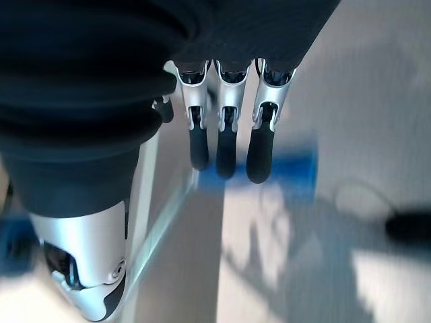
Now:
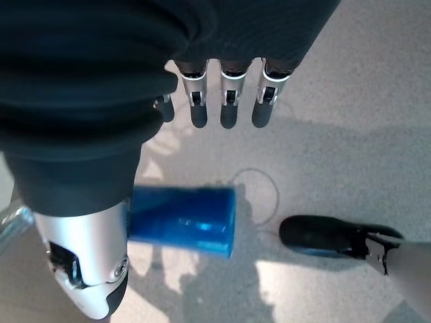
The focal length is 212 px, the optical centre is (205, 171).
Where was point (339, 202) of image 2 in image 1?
out of view
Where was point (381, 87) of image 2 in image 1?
out of view
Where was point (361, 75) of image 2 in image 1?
out of view
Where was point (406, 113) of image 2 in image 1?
out of view
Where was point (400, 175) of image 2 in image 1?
out of view
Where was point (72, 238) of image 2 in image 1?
on the gripper
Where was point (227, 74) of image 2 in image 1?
on the gripper
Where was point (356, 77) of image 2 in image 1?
out of view
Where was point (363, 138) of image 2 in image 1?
out of view
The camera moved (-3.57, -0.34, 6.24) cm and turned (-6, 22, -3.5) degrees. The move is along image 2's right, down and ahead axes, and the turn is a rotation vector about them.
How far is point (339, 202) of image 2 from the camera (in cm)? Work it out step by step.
Match in image 1: out of view, so can't triangulate
Depth ≈ 40.7 cm
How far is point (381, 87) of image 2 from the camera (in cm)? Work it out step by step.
Match in image 1: out of view, so can't triangulate
Depth ≈ 42.4 cm
